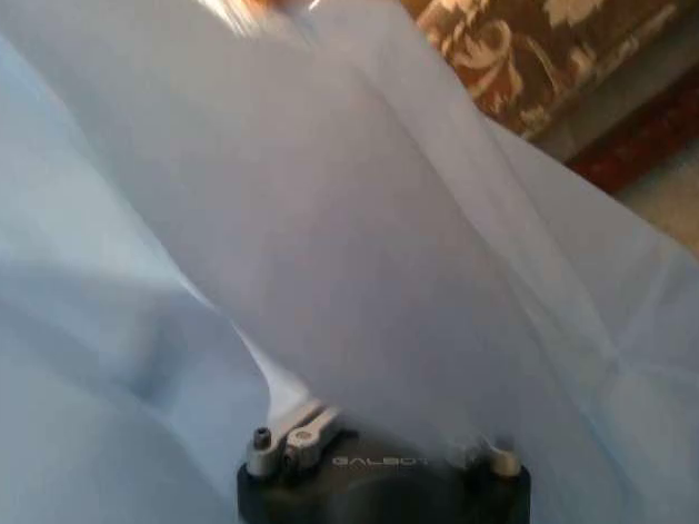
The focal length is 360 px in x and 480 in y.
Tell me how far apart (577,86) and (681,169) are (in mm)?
330

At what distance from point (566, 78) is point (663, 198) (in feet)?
1.060

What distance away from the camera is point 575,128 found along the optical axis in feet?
2.128

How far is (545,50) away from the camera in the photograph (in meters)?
0.537

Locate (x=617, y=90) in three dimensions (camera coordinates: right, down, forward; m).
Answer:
(0.459, -0.220, 0.615)

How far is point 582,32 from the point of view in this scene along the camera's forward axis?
519 millimetres

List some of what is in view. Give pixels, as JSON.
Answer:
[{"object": "garbage bag", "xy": [326, 218]}]

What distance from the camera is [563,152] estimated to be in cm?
66.7

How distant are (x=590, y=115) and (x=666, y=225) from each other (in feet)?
0.668

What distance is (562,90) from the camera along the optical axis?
0.545 meters

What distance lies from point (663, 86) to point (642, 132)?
0.059 meters

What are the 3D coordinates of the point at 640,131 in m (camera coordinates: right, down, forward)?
(0.507, -0.170, 0.624)

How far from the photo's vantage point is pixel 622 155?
639mm

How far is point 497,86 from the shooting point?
1.861ft

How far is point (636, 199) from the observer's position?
0.717 m
